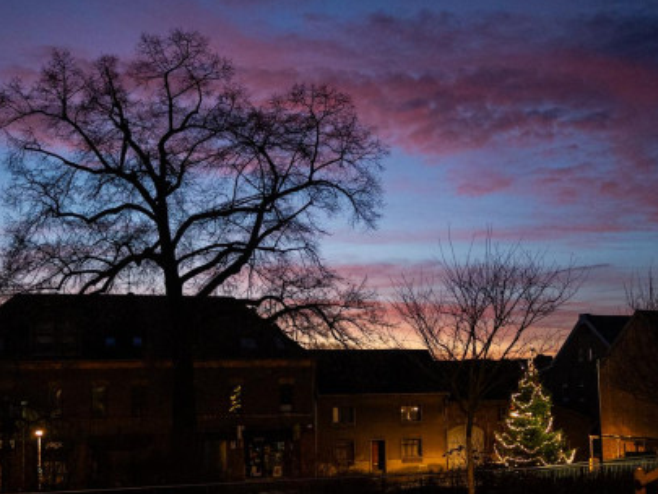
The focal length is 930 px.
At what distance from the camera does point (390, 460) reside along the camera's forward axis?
5524cm

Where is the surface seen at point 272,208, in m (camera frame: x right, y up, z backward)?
(-1.75, 1.18, -28.59)

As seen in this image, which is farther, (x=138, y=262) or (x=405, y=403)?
(x=405, y=403)

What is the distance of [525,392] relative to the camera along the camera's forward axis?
4570 cm

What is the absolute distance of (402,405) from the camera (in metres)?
56.0

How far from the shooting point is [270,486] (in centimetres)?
2666

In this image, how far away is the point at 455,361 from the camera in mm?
23846

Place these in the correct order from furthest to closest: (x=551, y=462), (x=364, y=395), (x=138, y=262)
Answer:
(x=364, y=395), (x=551, y=462), (x=138, y=262)

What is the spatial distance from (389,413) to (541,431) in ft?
44.0

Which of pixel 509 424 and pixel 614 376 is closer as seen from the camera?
pixel 509 424

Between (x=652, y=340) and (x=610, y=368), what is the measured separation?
5.77 metres

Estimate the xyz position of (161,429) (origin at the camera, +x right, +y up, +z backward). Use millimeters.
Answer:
(-8726, -9538, -48969)

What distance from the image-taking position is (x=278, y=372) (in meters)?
52.1

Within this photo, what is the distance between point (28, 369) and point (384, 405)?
2045 cm

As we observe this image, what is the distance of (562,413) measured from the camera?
190 feet

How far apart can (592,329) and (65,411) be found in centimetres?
3345

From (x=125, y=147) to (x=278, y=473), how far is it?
2752 centimetres

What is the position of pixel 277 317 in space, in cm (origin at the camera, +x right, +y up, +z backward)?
(-156, -213, -2808)

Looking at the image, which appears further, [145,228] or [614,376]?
[614,376]

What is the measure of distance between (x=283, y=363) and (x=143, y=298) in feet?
57.3

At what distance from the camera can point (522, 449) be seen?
43.4 m

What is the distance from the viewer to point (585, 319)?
61698mm

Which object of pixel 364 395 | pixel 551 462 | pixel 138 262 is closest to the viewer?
pixel 138 262
